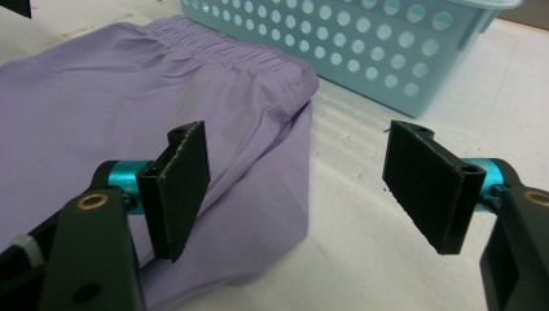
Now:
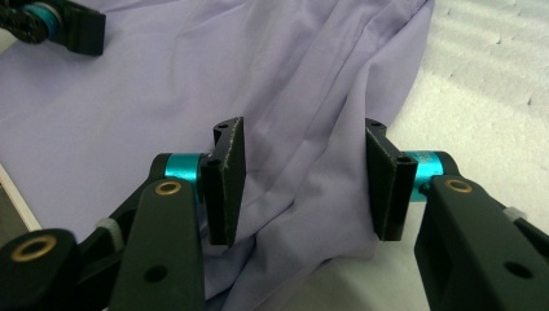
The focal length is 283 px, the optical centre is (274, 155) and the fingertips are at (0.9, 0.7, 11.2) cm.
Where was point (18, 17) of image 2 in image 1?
out of view
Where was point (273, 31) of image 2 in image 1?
[196, 108]
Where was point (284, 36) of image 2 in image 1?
[203, 109]
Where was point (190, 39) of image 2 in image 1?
[134, 102]
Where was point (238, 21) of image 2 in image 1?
[174, 96]
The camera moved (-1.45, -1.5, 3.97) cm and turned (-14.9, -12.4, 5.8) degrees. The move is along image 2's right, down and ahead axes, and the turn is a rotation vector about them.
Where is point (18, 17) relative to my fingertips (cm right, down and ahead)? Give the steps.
In image 1: out of view, so can't triangulate
Depth ≈ 13.6 cm
Right of the camera = (x - centre x) · depth / focal length = (18 - 274) · 13.6 / 283 = -12.3 cm
Down from the camera = (y - centre y) · depth / focal length = (17 - 155) · 13.6 / 283 = -6.6 cm
From the fingertips = (right, down, depth) - fingertips = (-12.3, -6.6, 13.6) - (0.9, 0.7, 11.2) = (-13.2, -7.3, 2.4) cm
Between the fingers? no
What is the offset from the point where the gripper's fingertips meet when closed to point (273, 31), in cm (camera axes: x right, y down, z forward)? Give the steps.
In image 1: (196, 108)
Lens distortion: small
Corrected for the turn = (196, 108) rotated by (14.9, 12.4, -5.8) degrees = (248, 36)
Shift in x = 248 - 273 = -25 px
Pixels from centre = 248 - 274 = -26 px
Depth = (focal length · move right - pixels from centre · move ahead) / shift = (283 · (-1.45) - (-26) · 3.97) / (-25) = (-410.35 - (-103.22)) / (-25) = -307.13 / (-25) = 12.3 cm
Right of the camera = (x - centre x) · depth / focal length = (273 - 274) · 12.3 / 283 = 0.0 cm
Down from the camera = (y - centre y) · depth / focal length = (31 - 155) · 12.3 / 283 = -5.4 cm
From the fingertips = (right, down, depth) - fingertips = (0.0, -5.4, 12.3) - (0.9, 0.7, 11.2) = (-0.9, -6.1, 1.1) cm
Between the fingers? no
